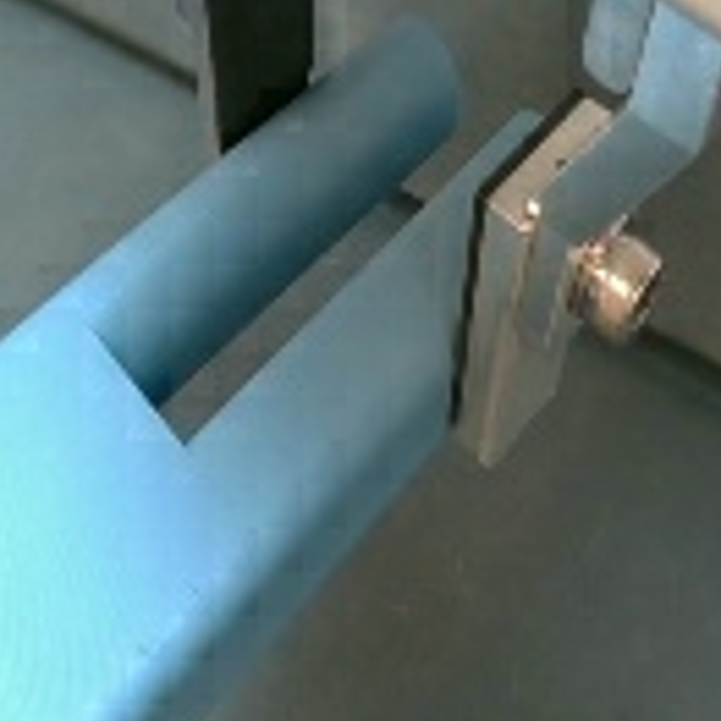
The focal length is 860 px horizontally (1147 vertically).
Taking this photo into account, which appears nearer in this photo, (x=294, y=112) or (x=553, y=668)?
(x=294, y=112)

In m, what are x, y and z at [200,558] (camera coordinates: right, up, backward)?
(-0.021, -0.020, -0.111)

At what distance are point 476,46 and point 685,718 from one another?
6.48 inches

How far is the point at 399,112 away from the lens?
159 millimetres

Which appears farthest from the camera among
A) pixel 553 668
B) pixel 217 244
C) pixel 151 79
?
pixel 151 79

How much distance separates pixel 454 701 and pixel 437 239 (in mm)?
108

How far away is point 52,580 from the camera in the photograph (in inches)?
4.23

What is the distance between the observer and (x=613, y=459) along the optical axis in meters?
0.254

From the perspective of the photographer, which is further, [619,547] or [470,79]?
[470,79]

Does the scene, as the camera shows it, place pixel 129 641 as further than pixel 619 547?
No

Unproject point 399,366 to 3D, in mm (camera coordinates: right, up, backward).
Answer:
(6, -1, -127)

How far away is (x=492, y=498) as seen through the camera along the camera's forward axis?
244 mm

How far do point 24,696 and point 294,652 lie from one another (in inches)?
4.74

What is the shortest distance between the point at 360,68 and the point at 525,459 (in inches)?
4.73

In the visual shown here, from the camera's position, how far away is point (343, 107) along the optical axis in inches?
6.10

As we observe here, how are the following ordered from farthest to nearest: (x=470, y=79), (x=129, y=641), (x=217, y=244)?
1. (x=470, y=79)
2. (x=217, y=244)
3. (x=129, y=641)

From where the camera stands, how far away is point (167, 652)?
0.348 ft

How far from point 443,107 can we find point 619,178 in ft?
0.187

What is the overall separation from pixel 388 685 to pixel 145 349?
11.0cm

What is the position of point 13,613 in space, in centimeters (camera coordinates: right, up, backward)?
(-4.4, -2.4, -10.5)

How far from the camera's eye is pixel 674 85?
0.358 ft

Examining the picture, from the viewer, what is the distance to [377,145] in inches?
6.15

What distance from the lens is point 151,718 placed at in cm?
10.5
